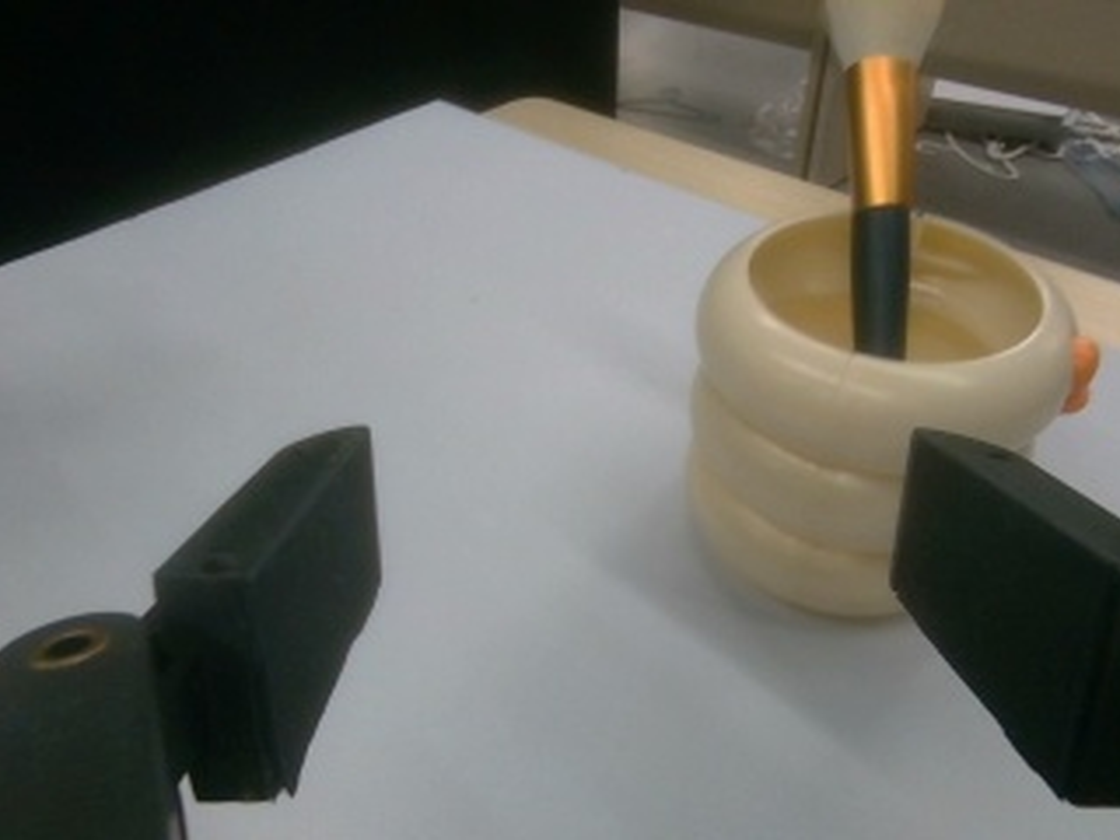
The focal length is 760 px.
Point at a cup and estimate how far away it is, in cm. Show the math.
Location: (810, 411)
Endpoints: (696, 409), (1049, 423)
Size in pixels = √((1049 − 696)² + (423 − 409)²) = 353 px
Real size ≈ 9.5 cm
Depth = focal length × real size / size in pixels = 760 × 9.5 / 353 = 20.5 cm
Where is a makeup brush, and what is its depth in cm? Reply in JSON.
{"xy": [873, 61], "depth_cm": 23.1}
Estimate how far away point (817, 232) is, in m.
0.25
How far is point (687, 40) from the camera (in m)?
2.72
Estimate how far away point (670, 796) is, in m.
0.21
